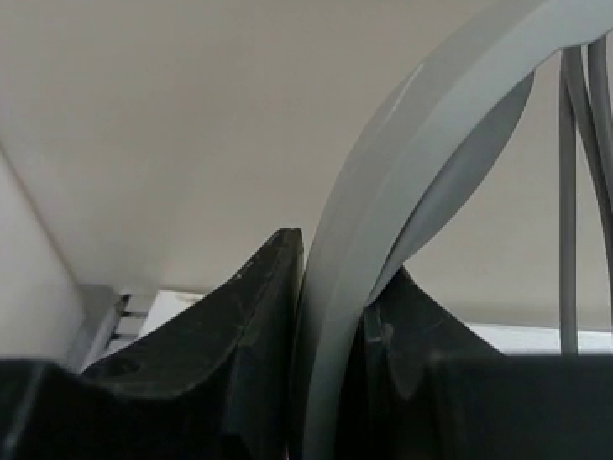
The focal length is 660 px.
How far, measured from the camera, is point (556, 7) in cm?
9.4

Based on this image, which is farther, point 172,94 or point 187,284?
point 187,284

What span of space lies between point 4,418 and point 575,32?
0.301 ft

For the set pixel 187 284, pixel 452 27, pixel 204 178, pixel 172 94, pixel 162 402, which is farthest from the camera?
pixel 187 284

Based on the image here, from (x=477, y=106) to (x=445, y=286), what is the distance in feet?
1.966

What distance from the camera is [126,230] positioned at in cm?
70.6

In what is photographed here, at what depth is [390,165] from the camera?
0.094m

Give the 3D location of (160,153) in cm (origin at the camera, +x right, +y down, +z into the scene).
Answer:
(-13.1, -7.0, 60.4)

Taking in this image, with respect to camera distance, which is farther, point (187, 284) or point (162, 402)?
point (187, 284)

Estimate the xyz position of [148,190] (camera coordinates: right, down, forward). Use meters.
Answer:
(-0.151, -0.039, 0.648)

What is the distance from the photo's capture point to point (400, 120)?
97 millimetres

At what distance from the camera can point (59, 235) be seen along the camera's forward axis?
73.5 cm

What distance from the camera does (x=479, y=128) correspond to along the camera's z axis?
106 millimetres

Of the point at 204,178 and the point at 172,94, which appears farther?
the point at 204,178

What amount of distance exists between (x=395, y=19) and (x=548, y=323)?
397 mm

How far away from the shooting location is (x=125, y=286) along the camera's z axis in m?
0.790

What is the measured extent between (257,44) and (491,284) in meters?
0.343

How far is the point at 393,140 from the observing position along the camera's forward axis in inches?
3.80

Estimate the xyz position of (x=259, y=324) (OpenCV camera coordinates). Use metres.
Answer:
(-0.006, 0.013, 0.092)

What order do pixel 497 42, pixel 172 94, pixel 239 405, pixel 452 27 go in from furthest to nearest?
pixel 172 94 → pixel 452 27 → pixel 497 42 → pixel 239 405

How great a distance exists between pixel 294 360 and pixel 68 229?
664 millimetres

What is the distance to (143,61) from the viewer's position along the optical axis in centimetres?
52.7
